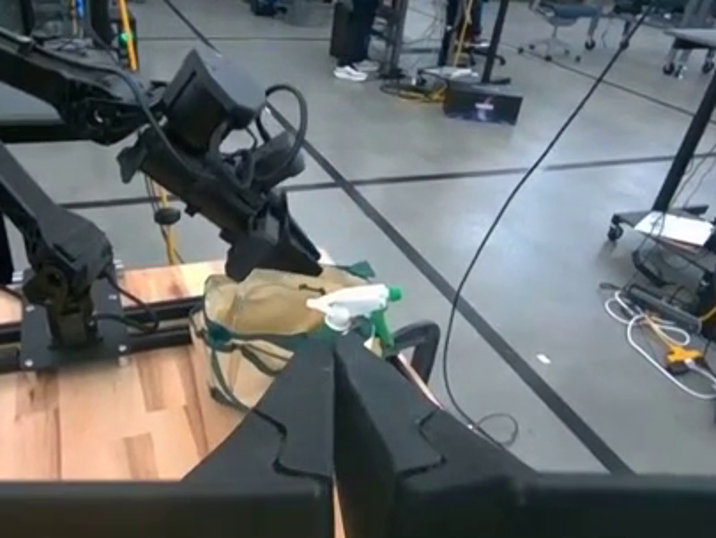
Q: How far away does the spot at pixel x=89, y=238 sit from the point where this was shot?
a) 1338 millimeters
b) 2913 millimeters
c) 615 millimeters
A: c
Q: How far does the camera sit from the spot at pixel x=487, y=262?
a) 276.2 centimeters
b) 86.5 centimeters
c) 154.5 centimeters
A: a
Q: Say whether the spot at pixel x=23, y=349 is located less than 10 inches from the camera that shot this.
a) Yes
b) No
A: b
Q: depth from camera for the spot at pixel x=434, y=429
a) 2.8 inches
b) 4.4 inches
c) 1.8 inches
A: a
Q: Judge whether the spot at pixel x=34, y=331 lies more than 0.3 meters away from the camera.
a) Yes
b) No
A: a
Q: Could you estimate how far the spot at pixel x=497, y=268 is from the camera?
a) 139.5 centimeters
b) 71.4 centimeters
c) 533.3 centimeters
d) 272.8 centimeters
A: d
